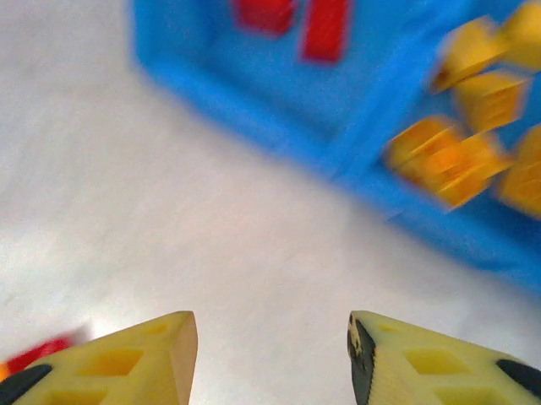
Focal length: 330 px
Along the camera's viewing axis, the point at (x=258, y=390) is 23 cm out.
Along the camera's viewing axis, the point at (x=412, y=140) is 22 cm out.
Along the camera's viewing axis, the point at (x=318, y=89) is 26 cm out.
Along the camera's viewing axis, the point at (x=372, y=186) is 19 cm out.
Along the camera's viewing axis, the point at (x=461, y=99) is 25 cm out.
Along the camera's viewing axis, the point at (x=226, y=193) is 25 cm out.
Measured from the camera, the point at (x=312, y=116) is 26 cm away.
